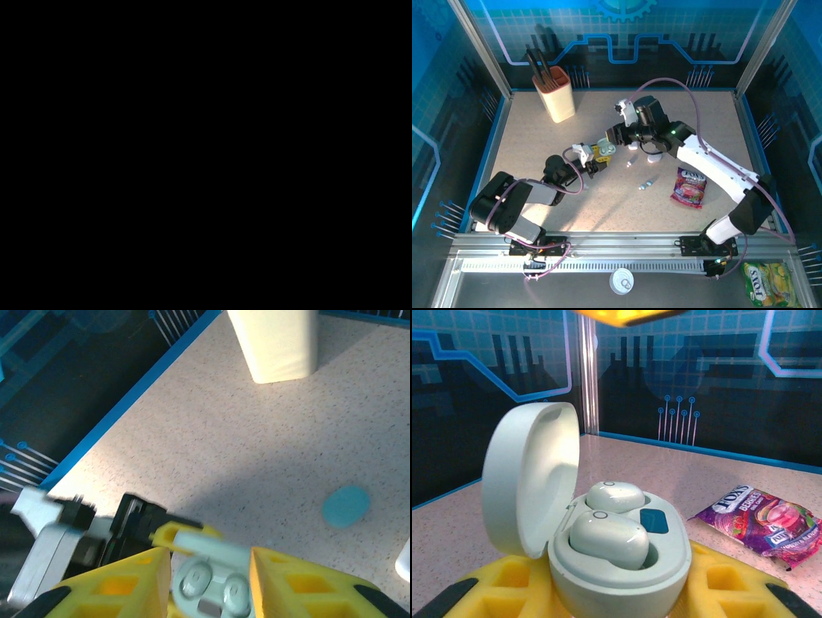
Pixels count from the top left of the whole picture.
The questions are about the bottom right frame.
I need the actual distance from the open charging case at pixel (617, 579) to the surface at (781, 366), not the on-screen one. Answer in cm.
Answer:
Taking depth into account, the open charging case at pixel (617, 579) and the surface at (781, 366) are 70.2 cm apart.
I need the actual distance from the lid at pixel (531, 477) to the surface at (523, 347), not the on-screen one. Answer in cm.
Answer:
Taking depth into account, the lid at pixel (531, 477) and the surface at (523, 347) are 66.2 cm apart.
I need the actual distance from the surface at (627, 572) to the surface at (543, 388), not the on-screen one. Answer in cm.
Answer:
Taking depth into account, the surface at (627, 572) and the surface at (543, 388) are 72.3 cm apart.
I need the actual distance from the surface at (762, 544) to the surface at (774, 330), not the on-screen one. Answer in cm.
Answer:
Taking depth into account, the surface at (762, 544) and the surface at (774, 330) are 50.5 cm apart.
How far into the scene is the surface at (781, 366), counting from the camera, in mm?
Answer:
The z-distance from the camera to the surface at (781, 366) is 581 mm.
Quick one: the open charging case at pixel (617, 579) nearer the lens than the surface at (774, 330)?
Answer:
Yep.
